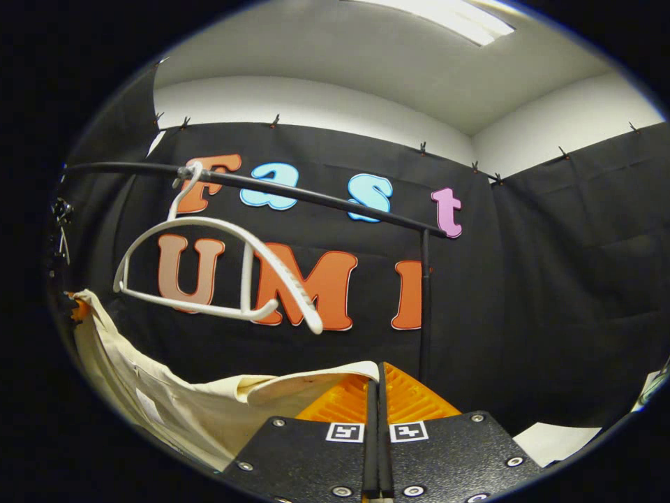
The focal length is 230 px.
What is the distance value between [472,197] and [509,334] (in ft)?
2.99

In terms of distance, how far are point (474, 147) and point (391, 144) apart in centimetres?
179.7

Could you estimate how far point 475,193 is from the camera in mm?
1082

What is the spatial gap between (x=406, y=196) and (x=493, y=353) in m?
1.03

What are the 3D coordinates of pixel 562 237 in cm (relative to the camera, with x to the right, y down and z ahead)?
(112.4, -9.2, 67.4)

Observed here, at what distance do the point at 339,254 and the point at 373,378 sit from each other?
0.74m

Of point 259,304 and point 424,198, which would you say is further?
point 424,198

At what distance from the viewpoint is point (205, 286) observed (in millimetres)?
712

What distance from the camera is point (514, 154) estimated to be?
4.770ft

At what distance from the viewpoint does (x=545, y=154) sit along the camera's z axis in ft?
3.56

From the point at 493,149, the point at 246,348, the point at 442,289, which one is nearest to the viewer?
the point at 246,348

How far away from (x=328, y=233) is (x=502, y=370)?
3.933 feet

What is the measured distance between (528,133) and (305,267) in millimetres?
2409

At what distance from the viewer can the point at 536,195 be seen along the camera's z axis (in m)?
0.86

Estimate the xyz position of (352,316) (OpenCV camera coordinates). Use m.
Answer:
(0.058, 0.274, 0.794)

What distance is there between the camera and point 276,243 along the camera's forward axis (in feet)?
2.66

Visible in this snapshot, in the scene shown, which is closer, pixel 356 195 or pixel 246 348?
pixel 246 348

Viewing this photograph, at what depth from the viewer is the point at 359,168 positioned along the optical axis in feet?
3.20

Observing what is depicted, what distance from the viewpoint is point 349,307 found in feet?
2.63

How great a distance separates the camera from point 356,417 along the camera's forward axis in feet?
0.25

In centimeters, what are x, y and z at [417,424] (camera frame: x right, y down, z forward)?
(2.9, 8.0, 6.0)

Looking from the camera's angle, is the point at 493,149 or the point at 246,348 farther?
the point at 493,149

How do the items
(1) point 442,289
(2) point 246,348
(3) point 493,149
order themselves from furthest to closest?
(3) point 493,149
(1) point 442,289
(2) point 246,348
